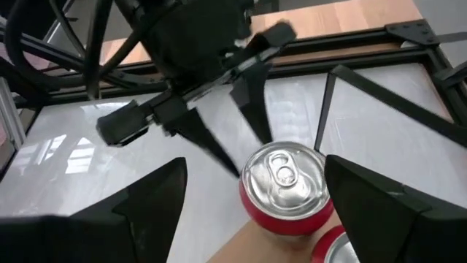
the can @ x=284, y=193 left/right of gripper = right
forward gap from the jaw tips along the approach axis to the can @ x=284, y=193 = 26 mm
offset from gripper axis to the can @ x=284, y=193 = 21 mm right; 30 mm down
